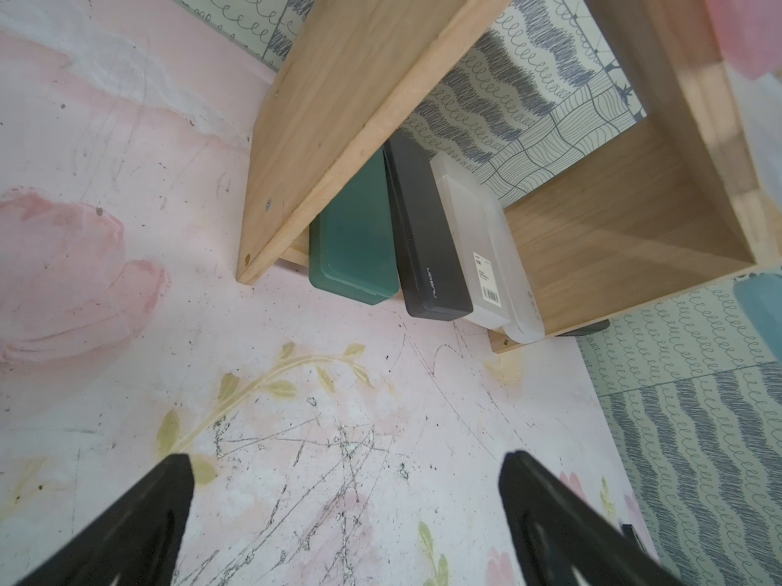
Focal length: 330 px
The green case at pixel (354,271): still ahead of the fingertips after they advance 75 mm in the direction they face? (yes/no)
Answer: Yes
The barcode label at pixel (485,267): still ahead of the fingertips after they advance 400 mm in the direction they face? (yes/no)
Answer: No
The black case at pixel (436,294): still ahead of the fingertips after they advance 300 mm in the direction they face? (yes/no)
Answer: No
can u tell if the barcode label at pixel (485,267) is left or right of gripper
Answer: Right
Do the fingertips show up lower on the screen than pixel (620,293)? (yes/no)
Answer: Yes
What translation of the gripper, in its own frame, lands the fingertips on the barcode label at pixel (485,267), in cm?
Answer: 15.3 cm right, 6.1 cm down, 27.2 cm forward
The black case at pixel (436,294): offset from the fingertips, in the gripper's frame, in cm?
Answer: 7.7 cm right, 4.7 cm down, 18.9 cm forward
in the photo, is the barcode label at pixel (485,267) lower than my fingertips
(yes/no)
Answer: No
